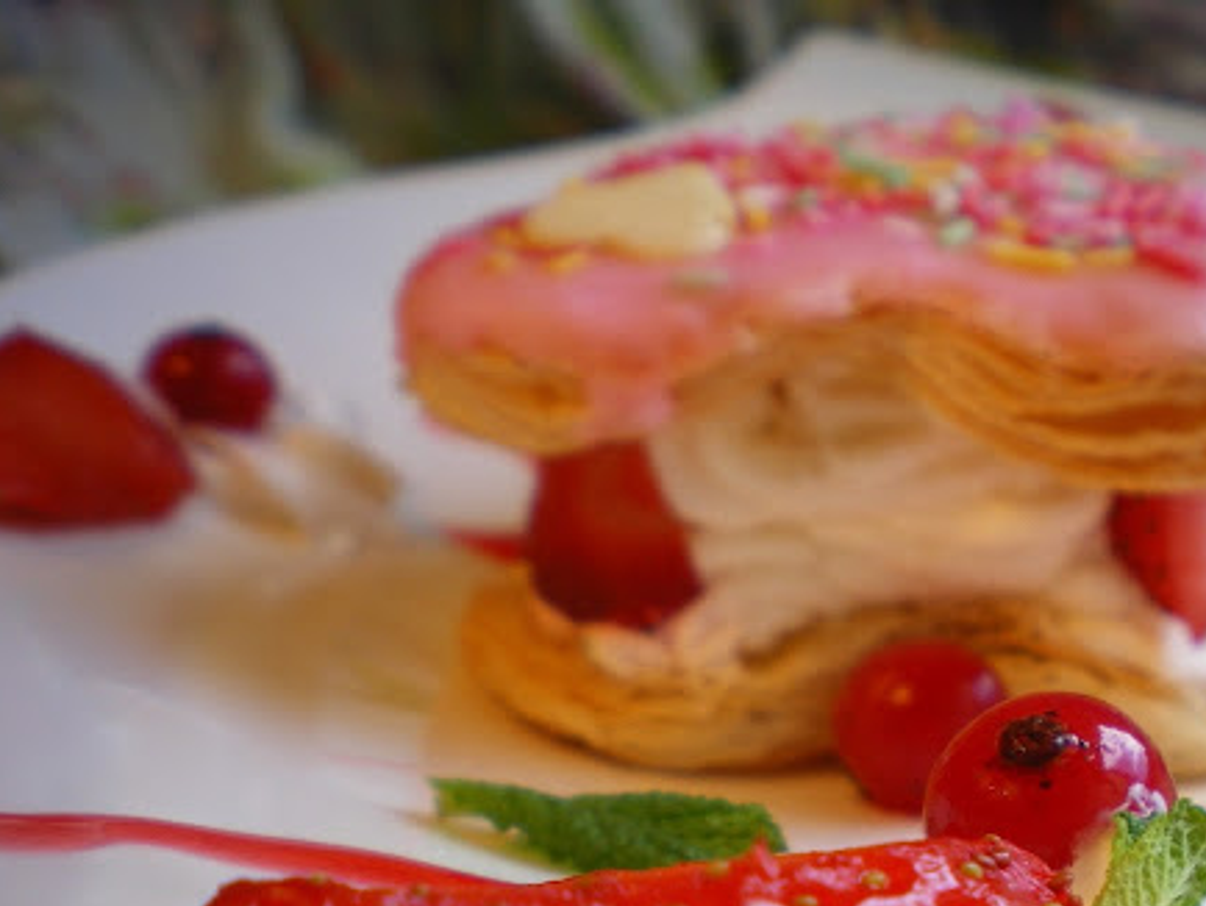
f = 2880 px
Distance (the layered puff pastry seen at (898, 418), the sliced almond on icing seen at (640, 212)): 2.1 centimeters
